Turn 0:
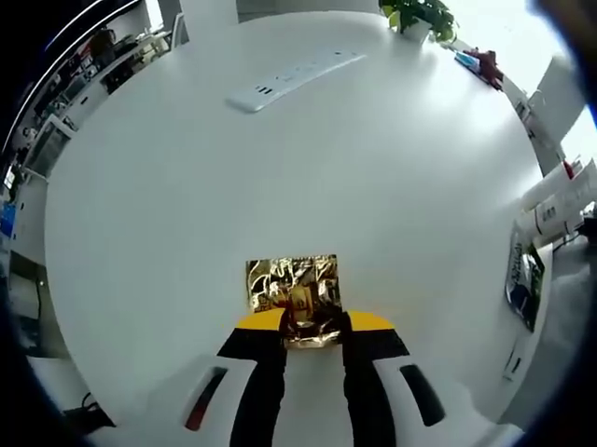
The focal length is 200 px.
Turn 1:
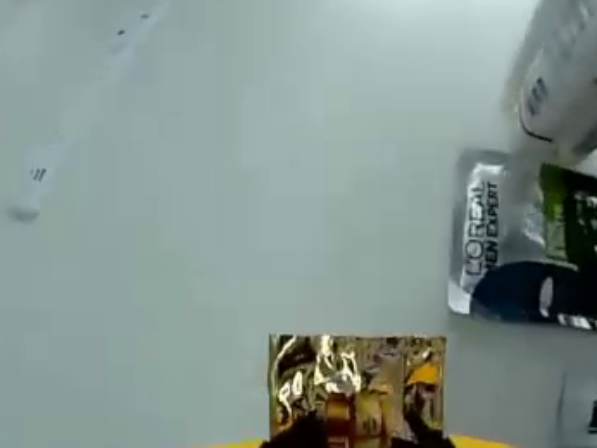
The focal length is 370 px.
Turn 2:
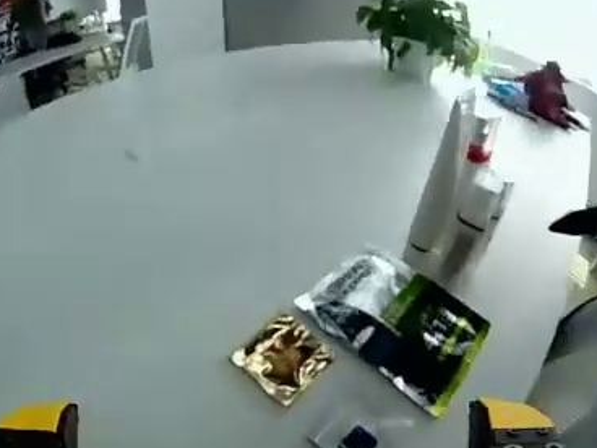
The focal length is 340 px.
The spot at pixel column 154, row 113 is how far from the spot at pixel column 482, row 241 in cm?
approx. 64.3 centimetres
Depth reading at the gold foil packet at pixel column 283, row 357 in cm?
approx. 25.7 centimetres
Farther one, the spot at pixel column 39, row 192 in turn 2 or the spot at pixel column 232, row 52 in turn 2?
the spot at pixel column 232, row 52 in turn 2
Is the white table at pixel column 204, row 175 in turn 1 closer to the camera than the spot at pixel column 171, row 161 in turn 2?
yes
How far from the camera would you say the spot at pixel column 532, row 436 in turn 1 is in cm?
approx. 15.5 centimetres
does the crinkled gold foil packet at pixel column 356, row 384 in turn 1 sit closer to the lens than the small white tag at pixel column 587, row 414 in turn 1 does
yes
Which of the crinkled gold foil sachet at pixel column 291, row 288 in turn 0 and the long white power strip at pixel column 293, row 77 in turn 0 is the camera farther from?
the long white power strip
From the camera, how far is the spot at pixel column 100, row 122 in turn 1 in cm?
approx. 30.7 centimetres
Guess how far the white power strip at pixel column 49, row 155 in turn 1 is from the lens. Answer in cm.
approx. 30.9 centimetres
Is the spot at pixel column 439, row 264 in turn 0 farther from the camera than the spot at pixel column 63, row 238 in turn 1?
no
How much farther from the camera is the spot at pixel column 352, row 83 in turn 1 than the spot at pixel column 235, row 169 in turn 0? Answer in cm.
11.1 centimetres
